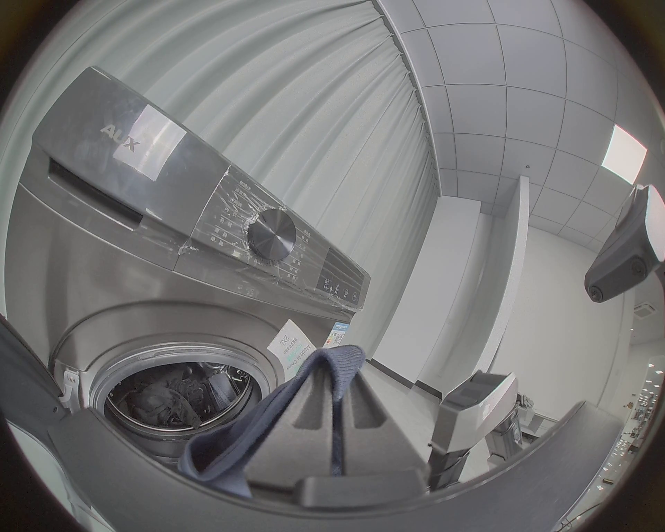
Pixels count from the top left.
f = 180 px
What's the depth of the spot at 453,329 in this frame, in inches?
82.9 in

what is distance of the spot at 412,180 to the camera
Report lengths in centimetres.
170.4 cm

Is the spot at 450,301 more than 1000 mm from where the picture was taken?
yes

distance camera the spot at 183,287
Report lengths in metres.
0.149 m

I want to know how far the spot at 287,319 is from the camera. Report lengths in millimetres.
267 mm

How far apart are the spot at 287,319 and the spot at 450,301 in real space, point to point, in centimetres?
257.8 cm

